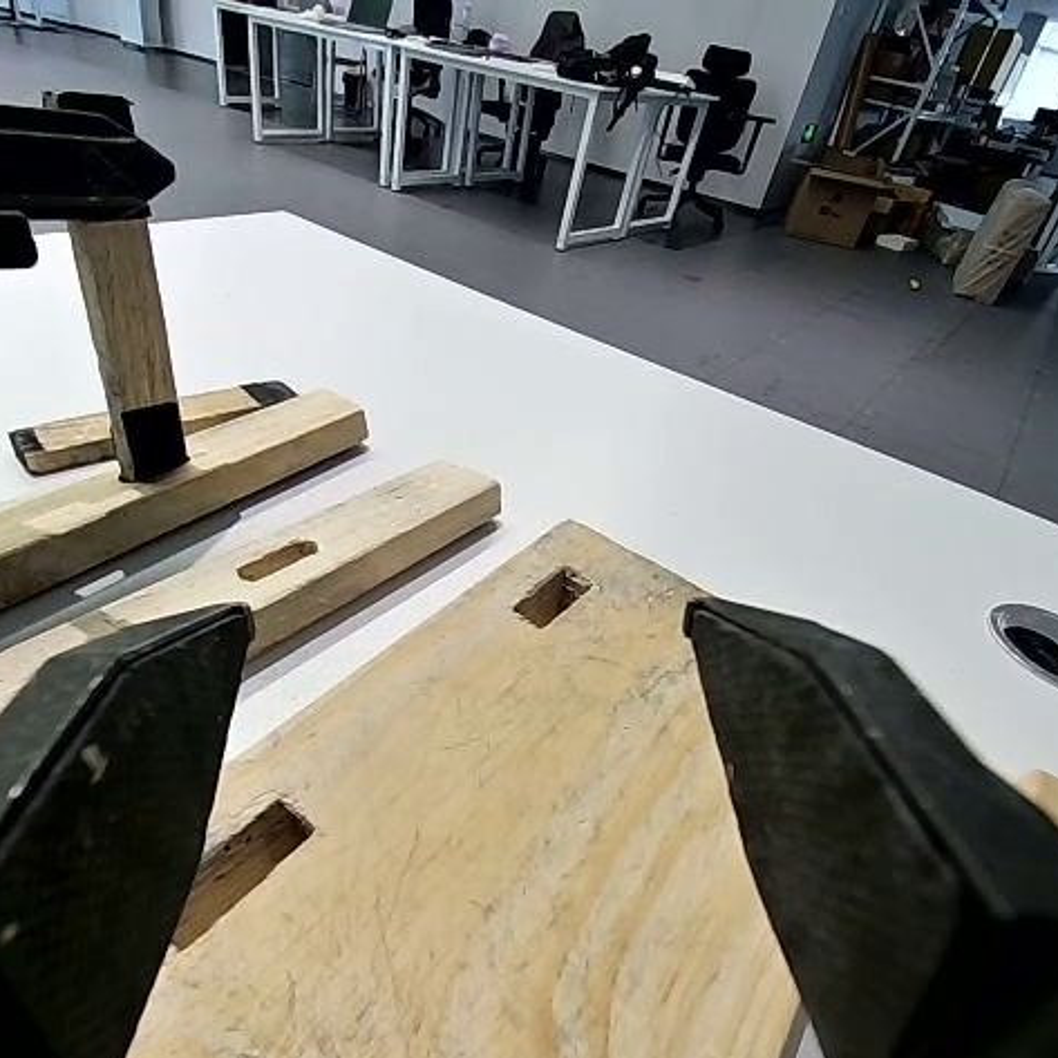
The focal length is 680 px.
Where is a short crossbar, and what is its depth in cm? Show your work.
Location: (121, 303)
Edges: (106, 222), (158, 476)
Apparent span = √((158 - 106)² + (476 - 222)²) = 259 px
Actual span ≈ 9.1 cm
Depth = focal length · actual span / apparent span = 680 · 9.1 / 259 = 23.9 cm
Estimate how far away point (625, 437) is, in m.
0.406
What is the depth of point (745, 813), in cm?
8.4
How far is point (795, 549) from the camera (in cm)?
33.5
